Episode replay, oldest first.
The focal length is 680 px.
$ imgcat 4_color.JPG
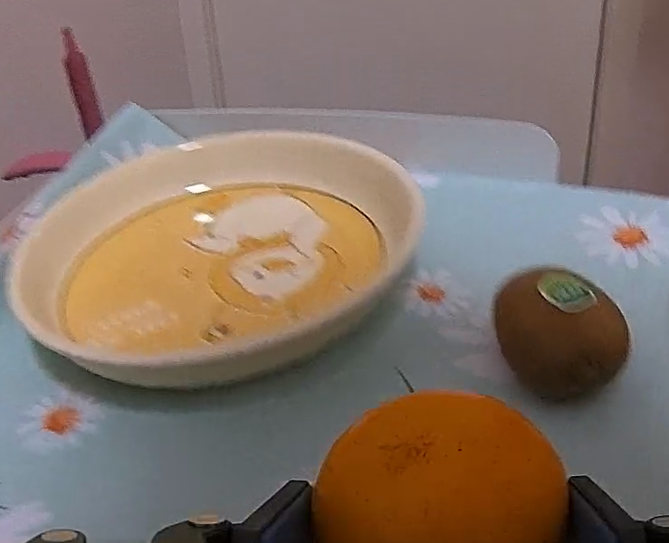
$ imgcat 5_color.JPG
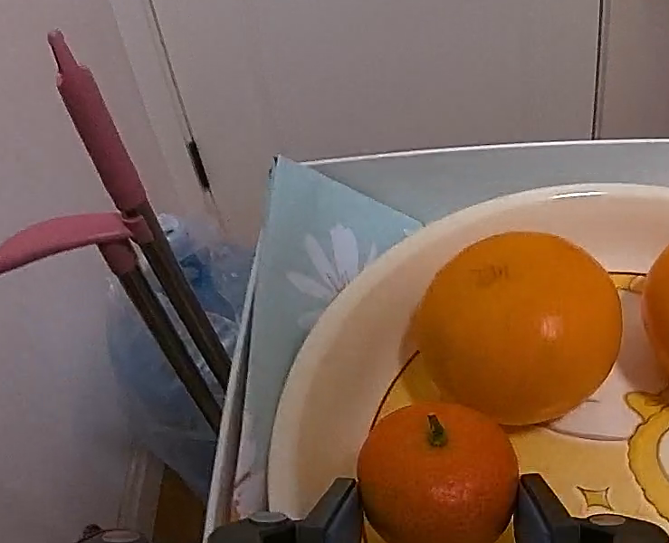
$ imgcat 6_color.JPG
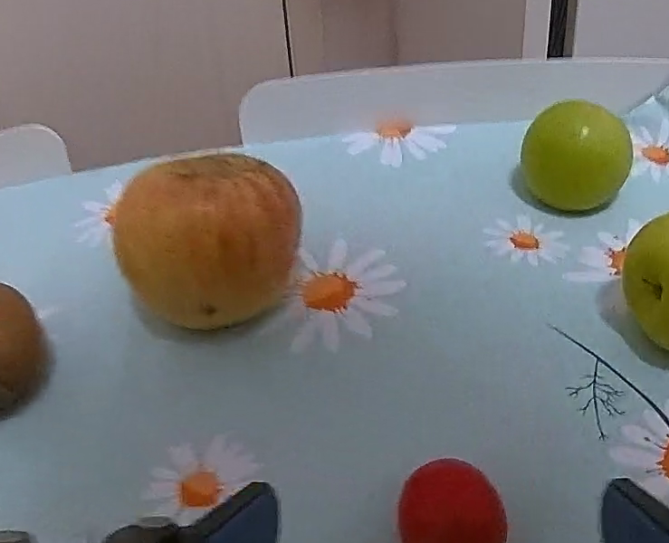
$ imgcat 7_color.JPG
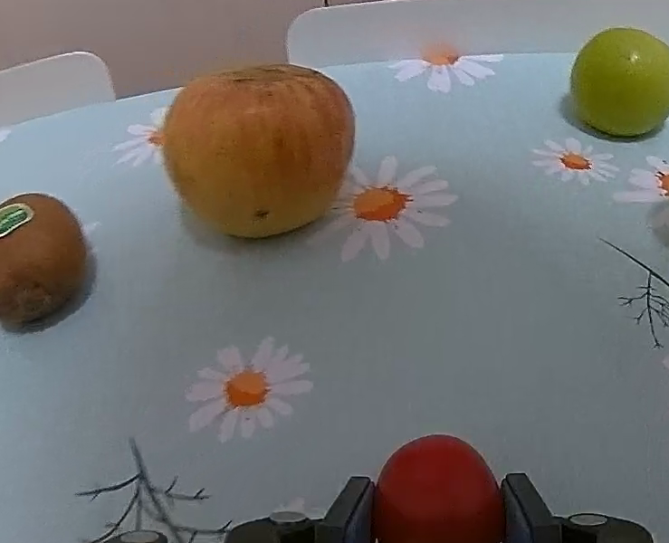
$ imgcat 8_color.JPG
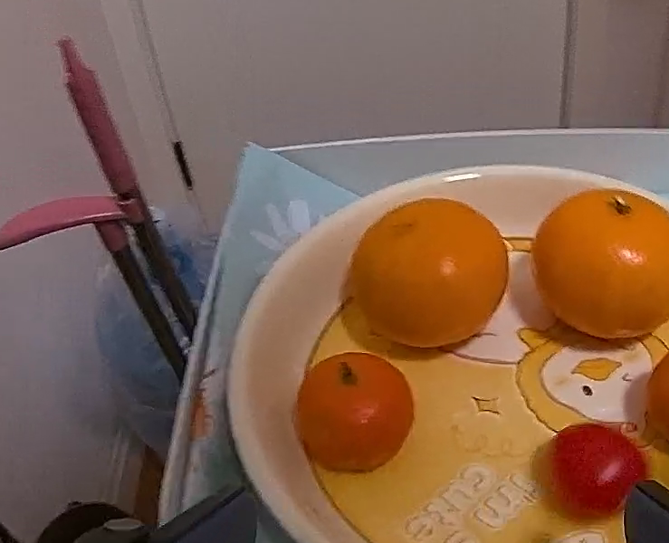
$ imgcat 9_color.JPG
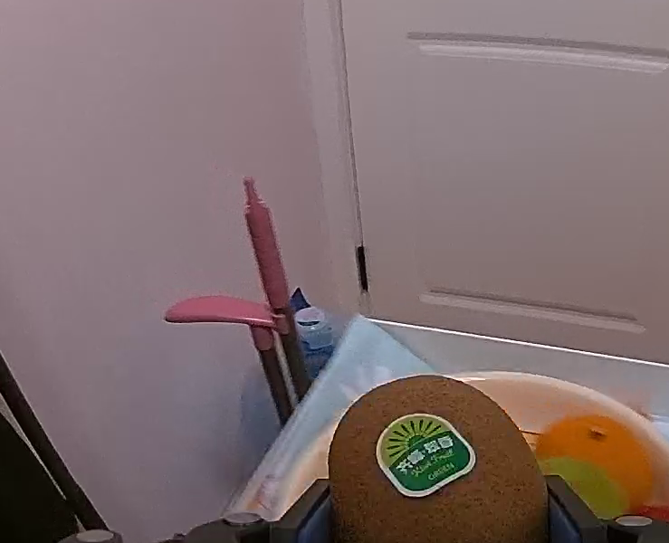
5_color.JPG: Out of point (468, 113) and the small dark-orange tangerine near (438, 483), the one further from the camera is point (468, 113).
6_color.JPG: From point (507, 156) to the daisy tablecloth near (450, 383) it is 161 millimeters.
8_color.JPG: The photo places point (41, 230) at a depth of 458 millimeters.
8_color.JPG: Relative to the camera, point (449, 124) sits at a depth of 1302 millimeters.
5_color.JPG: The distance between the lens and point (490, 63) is 1146 millimeters.
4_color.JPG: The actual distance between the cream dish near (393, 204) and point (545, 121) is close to 1033 millimeters.
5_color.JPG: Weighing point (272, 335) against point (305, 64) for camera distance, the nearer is point (272, 335).
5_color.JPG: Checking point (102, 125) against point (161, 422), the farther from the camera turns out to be point (161, 422).
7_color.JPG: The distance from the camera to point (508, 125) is 315 millimeters.
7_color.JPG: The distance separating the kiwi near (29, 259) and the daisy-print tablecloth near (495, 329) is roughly 171 millimeters.
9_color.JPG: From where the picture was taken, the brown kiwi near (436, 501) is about 119 millimeters away.
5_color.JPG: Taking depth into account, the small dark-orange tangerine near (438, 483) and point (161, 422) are 800 millimeters apart.
